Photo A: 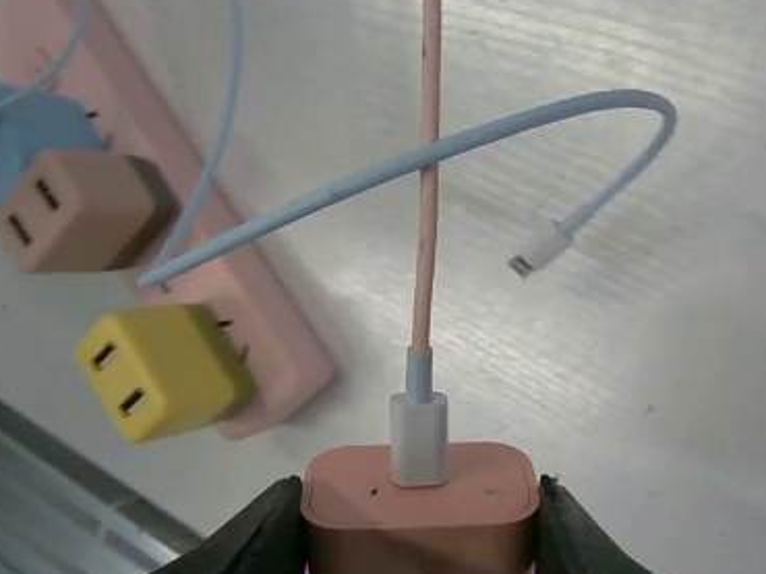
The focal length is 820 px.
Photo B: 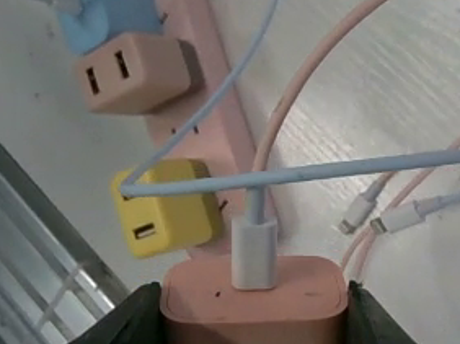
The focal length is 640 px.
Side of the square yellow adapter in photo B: left.
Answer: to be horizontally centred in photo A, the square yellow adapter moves right.
